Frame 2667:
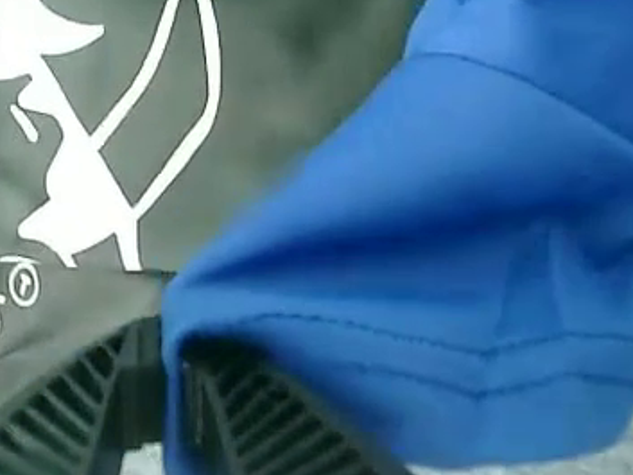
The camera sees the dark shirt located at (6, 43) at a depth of 185 mm.
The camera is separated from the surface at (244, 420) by 107 mm.
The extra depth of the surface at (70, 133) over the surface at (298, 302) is 68 mm.
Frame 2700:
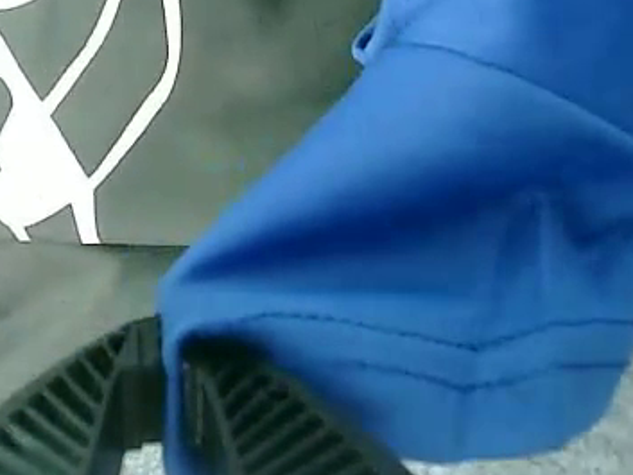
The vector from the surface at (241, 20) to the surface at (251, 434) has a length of 97 mm.
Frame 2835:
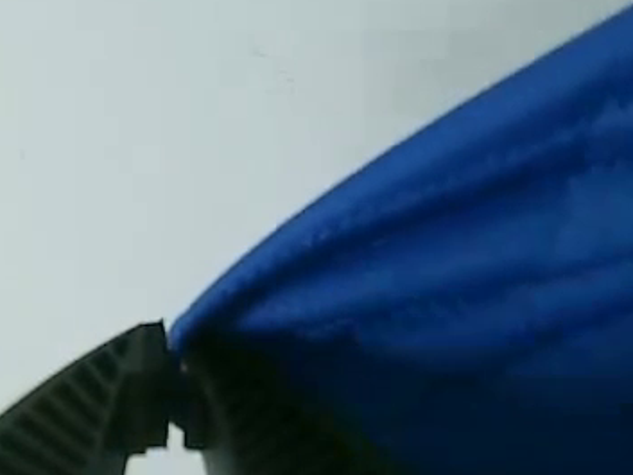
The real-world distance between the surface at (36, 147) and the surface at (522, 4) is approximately 217 mm.
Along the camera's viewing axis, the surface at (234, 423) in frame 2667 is 106 mm out.
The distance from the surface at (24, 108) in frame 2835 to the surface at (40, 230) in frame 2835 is 50 mm.
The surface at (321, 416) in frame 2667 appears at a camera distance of 106 mm.
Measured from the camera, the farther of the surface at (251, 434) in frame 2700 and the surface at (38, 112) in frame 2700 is the surface at (38, 112) in frame 2700.
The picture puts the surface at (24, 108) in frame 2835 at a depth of 310 mm.
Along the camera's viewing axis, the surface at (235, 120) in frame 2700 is 173 mm out.
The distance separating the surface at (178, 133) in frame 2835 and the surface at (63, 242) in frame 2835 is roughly 65 mm.
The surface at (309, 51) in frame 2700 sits 171 mm from the camera.
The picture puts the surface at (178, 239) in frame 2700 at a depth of 176 mm.
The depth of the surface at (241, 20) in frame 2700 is 169 mm.
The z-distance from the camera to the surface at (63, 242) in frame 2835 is 323 mm.
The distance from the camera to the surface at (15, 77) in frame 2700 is 169 mm.
